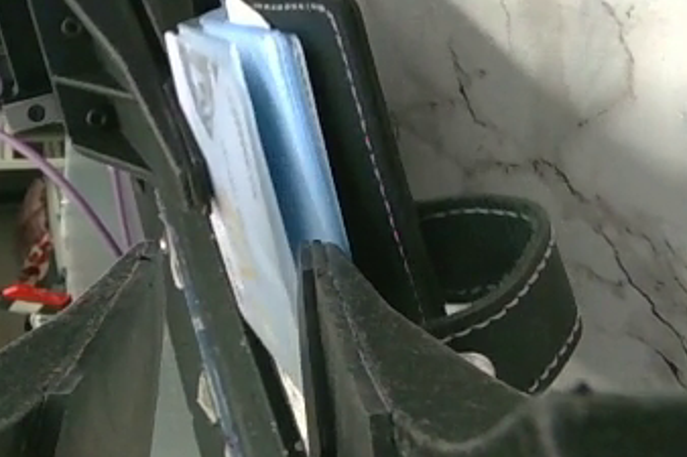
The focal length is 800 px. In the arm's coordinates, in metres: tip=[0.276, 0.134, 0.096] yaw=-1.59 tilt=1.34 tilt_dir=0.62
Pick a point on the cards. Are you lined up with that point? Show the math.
Cards: at (261, 141)
Where the gripper would land, going straight down: (467, 247)
Offset right in the picture ≈ -0.004 m
Offset up in the picture ≈ 0.023 m
Picture right, in the arm's axes = (cos(yaw), sin(yaw)) = (cos(-1.59), sin(-1.59)) = (-0.019, -1.000)
Picture up, in the arm's axes = (-sin(yaw), cos(yaw)) = (1.000, -0.019)
Move = offset right × picture right + offset up × picture up = -0.004 × (-0.019, -1.000) + 0.023 × (1.000, -0.019) = (0.023, 0.004) m
Goal = tip + move = (0.276, 0.134) + (0.023, 0.004) = (0.299, 0.138) m
Distance to move = √(0.023² + 0.004²) = 0.023 m
Lined up (within 0.02 m)? 0.023 ≥ 0.02, so no
